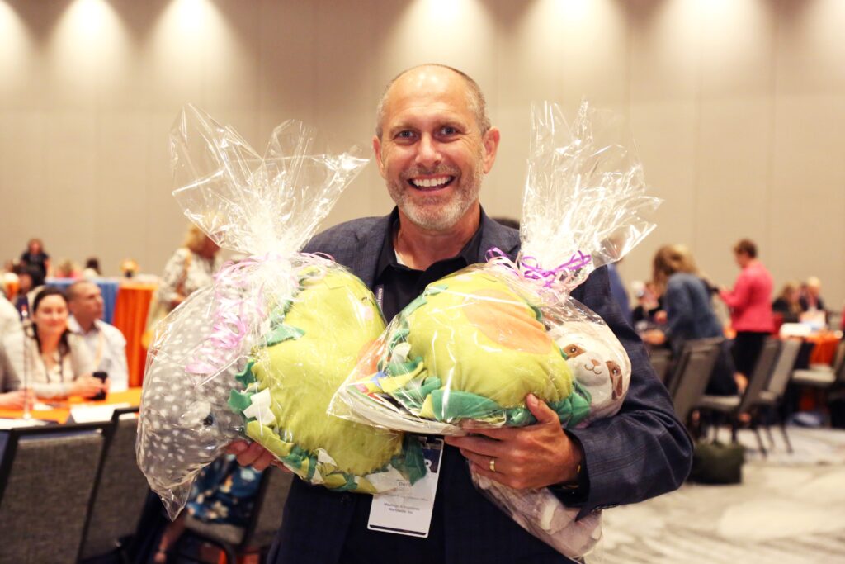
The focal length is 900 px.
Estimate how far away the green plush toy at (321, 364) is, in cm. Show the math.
Opposite edges: (311, 268), (376, 494)
Physical span ≈ 32.3 cm
Apparent span = sqrt((376 - 311)^2 + (494 - 268)^2) = 235 px
Depth = focal length * physical span / apparent span = 900 * 32.3 / 235 = 123.7 cm
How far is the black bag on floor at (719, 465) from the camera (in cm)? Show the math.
Opposite edges: (692, 462), (744, 462)
Physical span ≈ 35.4 cm
Apparent span = 744 - 692 = 52 px
Depth = focal length * physical span / apparent span = 900 * 35.4 / 52 = 612.7 cm
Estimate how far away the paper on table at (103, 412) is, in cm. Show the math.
Opposite edges: (71, 408), (129, 406)
Physical span ≈ 22.1 cm
Apparent span = sqrt((129 - 71)^2 + (408 - 406)^2) = 58 px
Depth = focal length * physical span / apparent span = 900 * 22.1 / 58 = 342.9 cm
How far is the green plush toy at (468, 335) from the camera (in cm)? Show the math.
Opposite edges: (346, 386), (580, 386)
Physical span ≈ 30.2 cm
Apparent span = 580 - 346 = 234 px
Depth = focal length * physical span / apparent span = 900 * 30.2 / 234 = 116.2 cm
